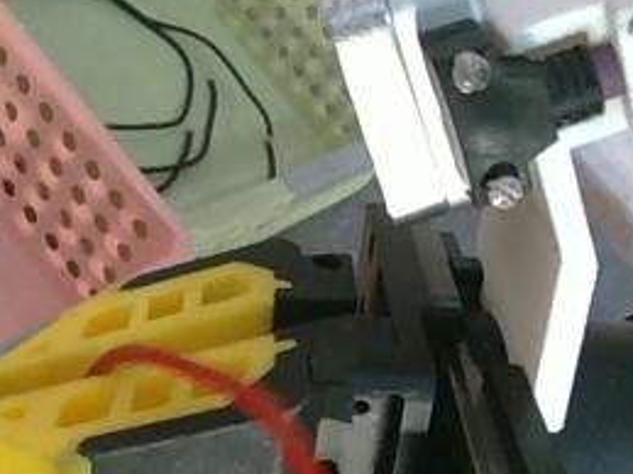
[request] How far into the scene is the point at column 534, row 326, counting from the camera, in cm? Answer in JSON.
[reply] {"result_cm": 15.6}
[request] Tell me the distance from the viewpoint to the point at column 228, row 282. In cm, please. Answer in JSON.
[reply] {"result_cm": 19.4}
[request] delta depth the point at column 235, row 321 vs the point at column 436, row 40, in cm? Answer in JSON.
[reply] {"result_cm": 4.8}
[request] What distance is there between the point at column 235, row 321 and the point at column 1, row 118, in cm? Answer in JSON.
[reply] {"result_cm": 24.4}
[request] What is the depth value of the point at column 531, row 458, in cm? Answer in JSON.
[reply] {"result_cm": 13.9}
